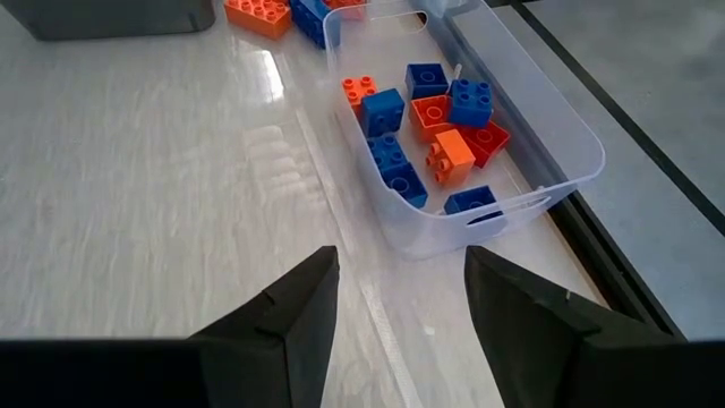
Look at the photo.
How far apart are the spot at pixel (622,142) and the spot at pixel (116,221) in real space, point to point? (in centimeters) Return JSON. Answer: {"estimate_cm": 178.2}
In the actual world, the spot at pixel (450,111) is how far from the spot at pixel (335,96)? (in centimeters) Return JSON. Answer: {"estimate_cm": 11.0}
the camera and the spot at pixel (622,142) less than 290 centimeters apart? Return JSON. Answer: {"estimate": true}
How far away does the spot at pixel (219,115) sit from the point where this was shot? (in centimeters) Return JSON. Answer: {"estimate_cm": 33.4}
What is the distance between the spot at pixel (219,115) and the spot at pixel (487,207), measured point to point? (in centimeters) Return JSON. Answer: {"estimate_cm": 25.0}
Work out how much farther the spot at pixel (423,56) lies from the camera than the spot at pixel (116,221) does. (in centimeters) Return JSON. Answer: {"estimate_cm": 11.6}
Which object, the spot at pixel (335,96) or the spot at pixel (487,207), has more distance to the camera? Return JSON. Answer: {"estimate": "spot at pixel (335,96)"}
